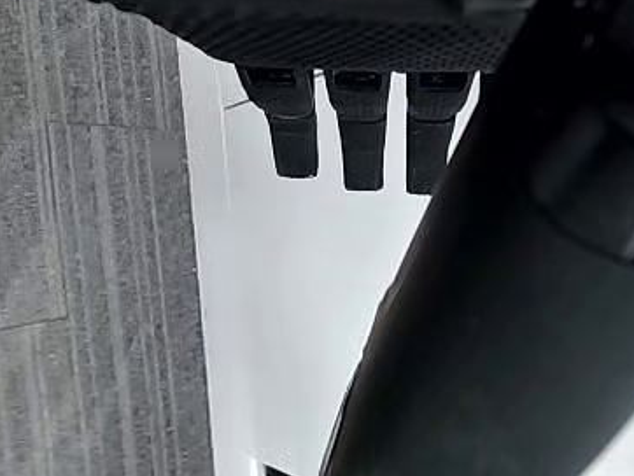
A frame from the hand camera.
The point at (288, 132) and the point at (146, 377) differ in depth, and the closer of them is the point at (288, 132).
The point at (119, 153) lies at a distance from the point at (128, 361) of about 246 mm.
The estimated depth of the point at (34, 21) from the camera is 607 mm.
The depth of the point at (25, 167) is 601 mm.
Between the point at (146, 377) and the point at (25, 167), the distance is 272 mm.
